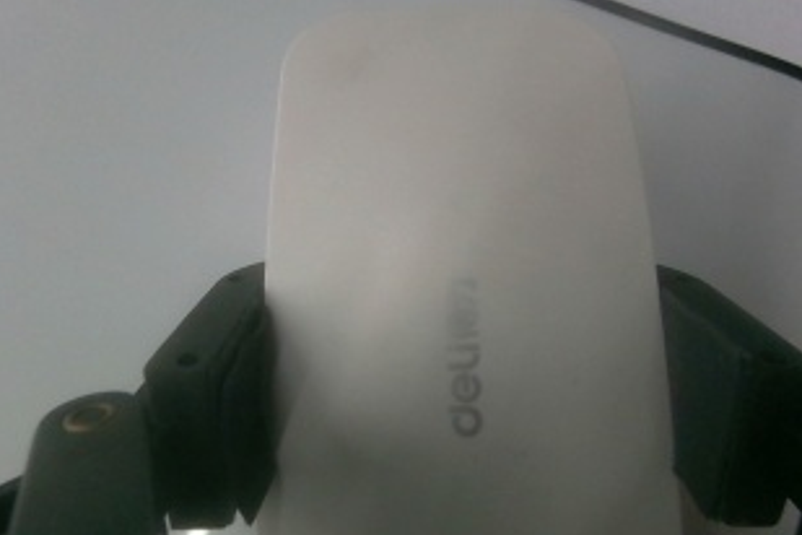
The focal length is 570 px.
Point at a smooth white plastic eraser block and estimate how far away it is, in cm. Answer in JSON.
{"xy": [473, 422], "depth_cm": 8.3}
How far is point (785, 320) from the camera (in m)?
0.152
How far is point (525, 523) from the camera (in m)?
0.080
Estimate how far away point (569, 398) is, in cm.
8.4
